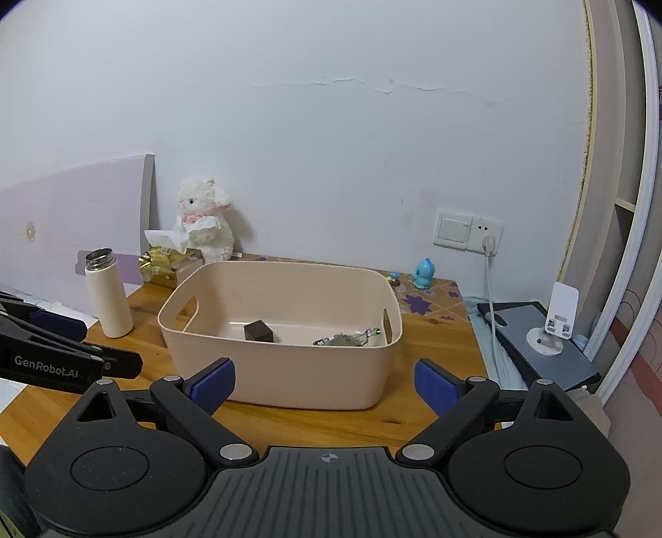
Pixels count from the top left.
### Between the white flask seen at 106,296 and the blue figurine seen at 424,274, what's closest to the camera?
the white flask

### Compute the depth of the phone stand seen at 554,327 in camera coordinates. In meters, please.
0.501 meters

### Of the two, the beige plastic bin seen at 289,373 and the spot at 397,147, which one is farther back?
the spot at 397,147

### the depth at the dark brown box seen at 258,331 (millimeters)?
463 millimeters

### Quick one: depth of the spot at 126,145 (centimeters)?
71.6 centimeters

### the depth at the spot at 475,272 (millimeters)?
741 millimeters

